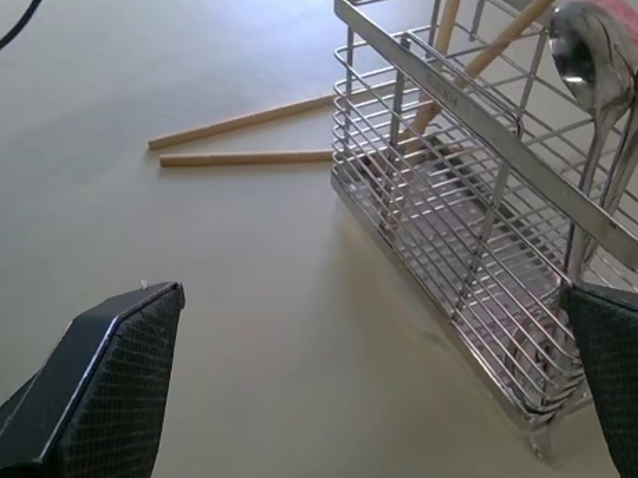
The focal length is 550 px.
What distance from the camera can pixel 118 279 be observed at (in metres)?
0.327

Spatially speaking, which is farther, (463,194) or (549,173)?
(463,194)

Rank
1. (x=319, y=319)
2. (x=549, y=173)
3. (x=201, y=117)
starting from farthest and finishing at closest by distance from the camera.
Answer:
(x=201, y=117) > (x=319, y=319) > (x=549, y=173)

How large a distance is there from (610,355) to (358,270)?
0.249m

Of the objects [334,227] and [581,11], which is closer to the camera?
[581,11]

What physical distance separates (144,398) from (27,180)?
369 millimetres

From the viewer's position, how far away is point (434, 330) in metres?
0.305

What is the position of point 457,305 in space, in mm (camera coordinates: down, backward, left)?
(35, -287, -72)

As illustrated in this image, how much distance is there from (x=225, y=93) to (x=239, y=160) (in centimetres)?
9.6

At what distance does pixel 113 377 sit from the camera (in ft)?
0.220

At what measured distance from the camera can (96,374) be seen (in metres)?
0.064

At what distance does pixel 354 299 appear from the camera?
31.9cm

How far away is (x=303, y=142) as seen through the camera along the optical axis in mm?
424

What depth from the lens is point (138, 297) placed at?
0.088 m

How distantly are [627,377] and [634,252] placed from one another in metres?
0.100

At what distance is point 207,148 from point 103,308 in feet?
1.146

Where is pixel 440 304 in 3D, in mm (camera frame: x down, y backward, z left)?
(36, -305, -67)

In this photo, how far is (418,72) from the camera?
240mm

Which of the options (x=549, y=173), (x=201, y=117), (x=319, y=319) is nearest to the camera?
(x=549, y=173)

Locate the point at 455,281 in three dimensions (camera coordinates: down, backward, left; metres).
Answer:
(0.025, -0.311, -0.077)

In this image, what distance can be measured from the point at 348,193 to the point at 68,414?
12.65 inches

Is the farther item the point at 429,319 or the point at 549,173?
the point at 429,319

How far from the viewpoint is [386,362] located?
0.951 ft
